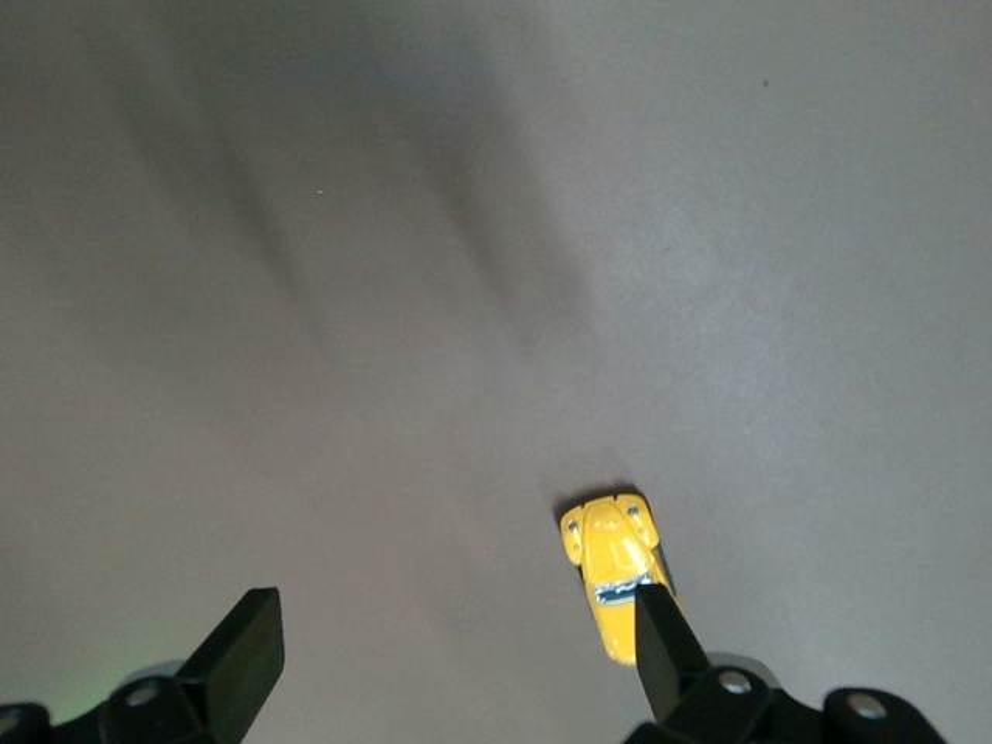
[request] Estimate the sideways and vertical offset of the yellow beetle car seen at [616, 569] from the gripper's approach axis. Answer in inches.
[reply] right by 3 inches, down by 2 inches
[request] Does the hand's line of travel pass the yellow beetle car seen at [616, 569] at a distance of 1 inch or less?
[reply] no
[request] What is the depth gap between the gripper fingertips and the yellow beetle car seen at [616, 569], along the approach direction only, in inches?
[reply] 5 inches
